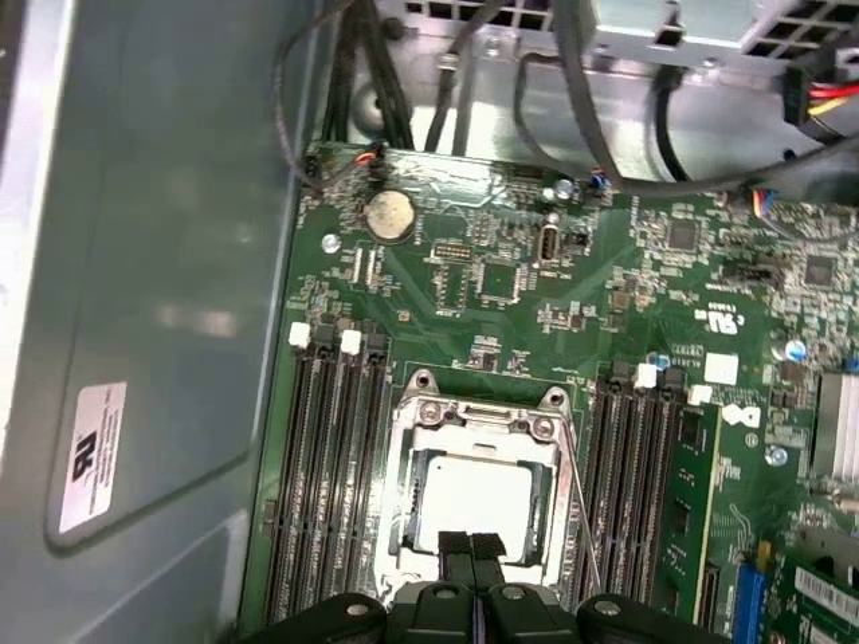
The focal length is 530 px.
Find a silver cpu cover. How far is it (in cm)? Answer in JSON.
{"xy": [475, 466], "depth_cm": 21.2}
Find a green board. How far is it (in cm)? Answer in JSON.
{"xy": [646, 281], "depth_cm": 22.1}
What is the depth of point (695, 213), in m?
0.22
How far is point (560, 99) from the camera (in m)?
0.24
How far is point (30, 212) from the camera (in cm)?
7.7
